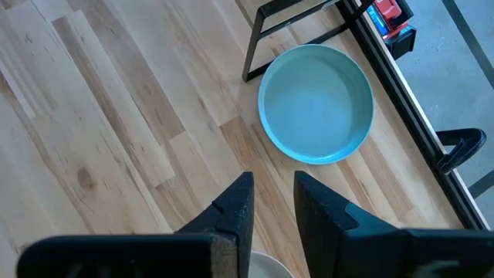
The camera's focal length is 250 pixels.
the pale grey-green plate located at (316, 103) horizontal side vs hand: Right
gripper advance needed to reach the pale grey-green plate: 0.30 m
